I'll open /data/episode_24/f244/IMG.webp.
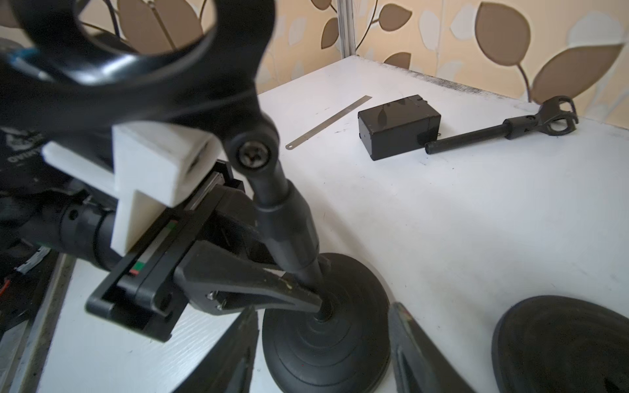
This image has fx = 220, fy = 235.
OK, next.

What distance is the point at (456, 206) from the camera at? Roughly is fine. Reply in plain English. The point at (456, 206) sits about 256 mm away.
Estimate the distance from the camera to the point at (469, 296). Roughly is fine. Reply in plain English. The point at (469, 296) sits about 192 mm away.
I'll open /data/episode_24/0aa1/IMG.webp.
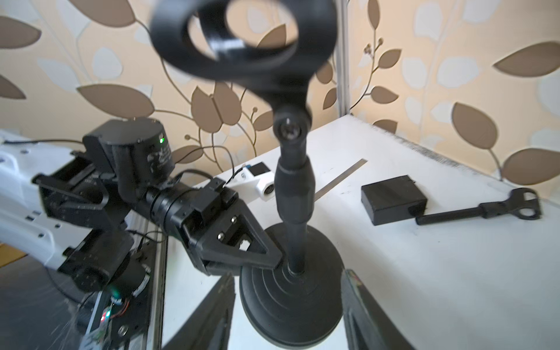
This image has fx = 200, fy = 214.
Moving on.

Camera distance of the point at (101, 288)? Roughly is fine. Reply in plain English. Looks like 339 mm.
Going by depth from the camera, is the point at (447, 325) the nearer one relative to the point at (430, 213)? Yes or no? yes
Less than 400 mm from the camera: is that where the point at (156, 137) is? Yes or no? yes
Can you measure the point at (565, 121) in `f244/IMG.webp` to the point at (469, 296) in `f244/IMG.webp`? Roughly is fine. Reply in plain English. Best guess: 288 mm.
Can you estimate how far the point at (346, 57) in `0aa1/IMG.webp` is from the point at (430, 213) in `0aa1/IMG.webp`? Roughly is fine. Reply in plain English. 537 mm
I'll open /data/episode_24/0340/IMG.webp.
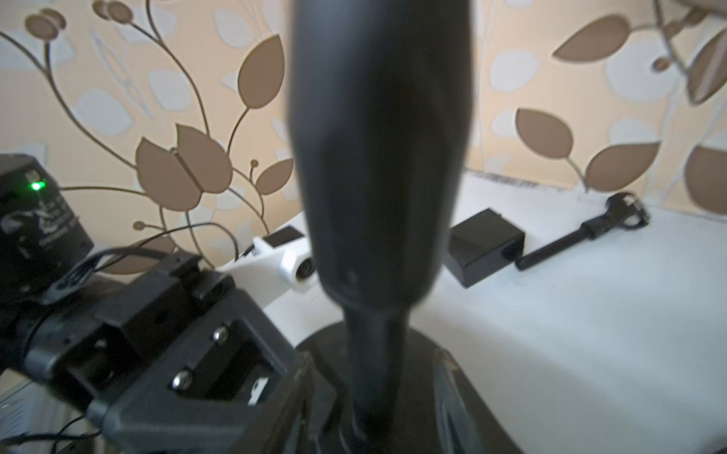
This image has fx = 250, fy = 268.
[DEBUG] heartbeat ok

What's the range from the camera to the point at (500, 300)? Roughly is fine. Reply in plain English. Estimated at 333 mm.
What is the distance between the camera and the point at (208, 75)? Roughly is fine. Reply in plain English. Depth: 481 mm.
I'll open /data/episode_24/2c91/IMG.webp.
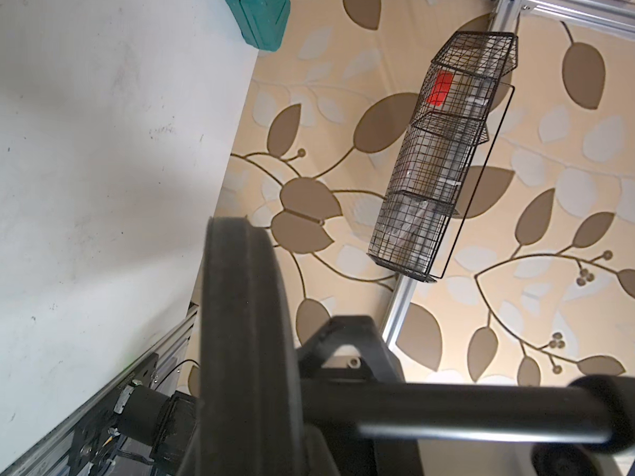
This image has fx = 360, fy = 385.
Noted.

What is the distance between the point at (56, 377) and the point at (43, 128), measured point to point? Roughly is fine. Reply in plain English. Looks like 219 mm.
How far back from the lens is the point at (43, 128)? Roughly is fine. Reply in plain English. Estimated at 203 mm.
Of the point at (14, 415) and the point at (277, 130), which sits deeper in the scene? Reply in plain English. The farther one is the point at (277, 130).
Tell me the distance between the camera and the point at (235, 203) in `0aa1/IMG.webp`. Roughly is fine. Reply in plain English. 234 mm, roughly.
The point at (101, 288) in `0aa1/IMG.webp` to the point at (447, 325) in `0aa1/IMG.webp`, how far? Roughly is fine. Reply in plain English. approx 546 mm
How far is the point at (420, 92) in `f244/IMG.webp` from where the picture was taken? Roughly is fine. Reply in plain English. Approximately 455 mm.
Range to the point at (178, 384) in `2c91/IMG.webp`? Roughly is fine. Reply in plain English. It's 779 mm away.
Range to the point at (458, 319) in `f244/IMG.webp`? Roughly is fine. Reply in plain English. I'd say 182 mm.
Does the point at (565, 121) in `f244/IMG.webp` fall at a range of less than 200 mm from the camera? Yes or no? no
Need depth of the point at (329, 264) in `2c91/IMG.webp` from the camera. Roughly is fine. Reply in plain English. Depth: 765 mm.
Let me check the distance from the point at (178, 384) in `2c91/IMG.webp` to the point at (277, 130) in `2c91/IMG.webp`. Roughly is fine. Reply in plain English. They're about 584 mm apart.
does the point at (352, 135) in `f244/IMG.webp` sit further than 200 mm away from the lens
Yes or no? yes
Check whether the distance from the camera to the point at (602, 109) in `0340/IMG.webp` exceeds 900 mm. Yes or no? no
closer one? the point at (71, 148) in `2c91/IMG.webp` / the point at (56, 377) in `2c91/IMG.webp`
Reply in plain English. The point at (71, 148) in `2c91/IMG.webp`, it seems.
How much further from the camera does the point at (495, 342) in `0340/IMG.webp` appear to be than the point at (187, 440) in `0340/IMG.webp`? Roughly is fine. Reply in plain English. Approximately 196 mm.
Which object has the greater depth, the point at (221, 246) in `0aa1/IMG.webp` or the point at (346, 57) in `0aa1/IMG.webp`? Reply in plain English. That's the point at (346, 57) in `0aa1/IMG.webp`.
